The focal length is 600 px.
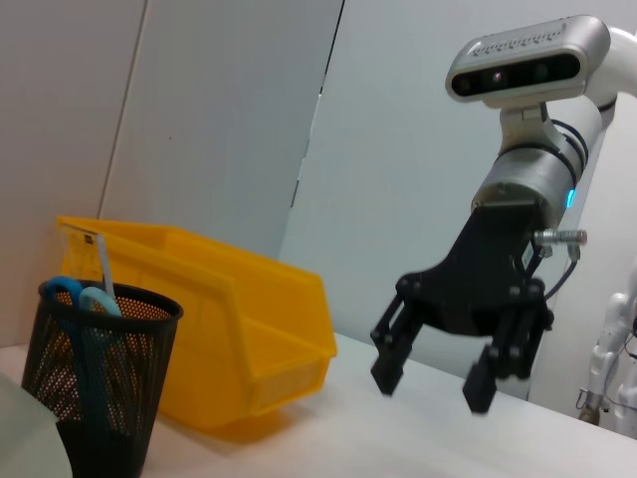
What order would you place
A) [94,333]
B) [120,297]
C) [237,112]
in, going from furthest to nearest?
[237,112], [120,297], [94,333]

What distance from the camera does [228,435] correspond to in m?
0.463

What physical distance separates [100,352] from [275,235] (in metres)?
0.592

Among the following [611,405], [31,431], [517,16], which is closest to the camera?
[31,431]

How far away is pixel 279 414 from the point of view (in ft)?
1.738

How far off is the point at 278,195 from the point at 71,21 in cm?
43.4

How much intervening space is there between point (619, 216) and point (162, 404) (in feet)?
7.055

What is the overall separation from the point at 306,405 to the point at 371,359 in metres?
0.235

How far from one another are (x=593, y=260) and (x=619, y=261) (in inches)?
3.32

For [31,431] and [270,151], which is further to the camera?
[270,151]

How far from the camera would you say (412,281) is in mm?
422

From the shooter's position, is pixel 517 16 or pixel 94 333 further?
pixel 517 16

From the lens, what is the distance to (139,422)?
1.152 ft

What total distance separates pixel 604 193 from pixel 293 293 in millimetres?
2021

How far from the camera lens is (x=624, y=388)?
1.664 meters

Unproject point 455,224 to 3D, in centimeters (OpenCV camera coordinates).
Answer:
(19.9, -2.4, 84.4)

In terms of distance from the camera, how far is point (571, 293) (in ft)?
7.458

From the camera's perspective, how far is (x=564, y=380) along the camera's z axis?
227.8 cm

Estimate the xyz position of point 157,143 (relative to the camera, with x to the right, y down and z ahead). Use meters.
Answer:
(-0.158, -0.100, 0.623)

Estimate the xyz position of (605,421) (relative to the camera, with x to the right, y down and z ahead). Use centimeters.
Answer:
(101.6, 62.4, 211.8)

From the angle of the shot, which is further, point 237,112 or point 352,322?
point 352,322

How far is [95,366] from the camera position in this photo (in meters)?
0.328

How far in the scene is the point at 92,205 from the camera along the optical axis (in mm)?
566
